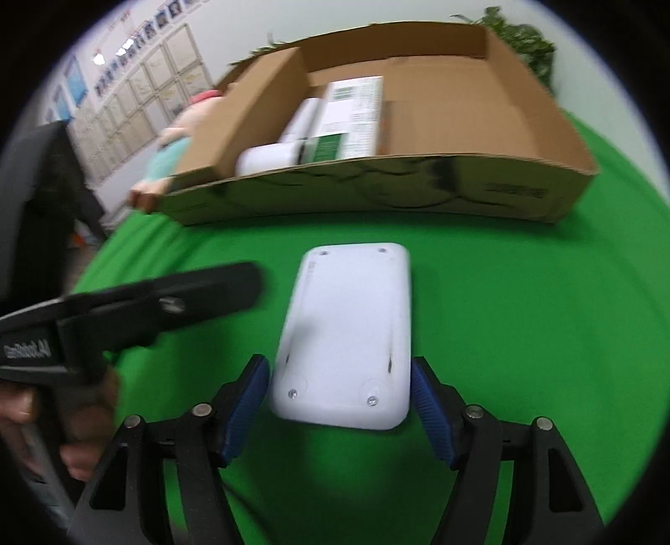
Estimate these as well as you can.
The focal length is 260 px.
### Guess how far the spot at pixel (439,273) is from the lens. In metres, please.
0.163 metres.

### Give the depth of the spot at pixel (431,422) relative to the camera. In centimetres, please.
8.0 centimetres from the camera.

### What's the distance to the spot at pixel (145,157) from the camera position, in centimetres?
158.5 centimetres from the camera.

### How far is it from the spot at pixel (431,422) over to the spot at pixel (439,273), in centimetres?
10.7 centimetres

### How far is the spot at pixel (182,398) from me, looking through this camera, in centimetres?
Depth: 15.0 centimetres.

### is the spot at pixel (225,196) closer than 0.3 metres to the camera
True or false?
True.

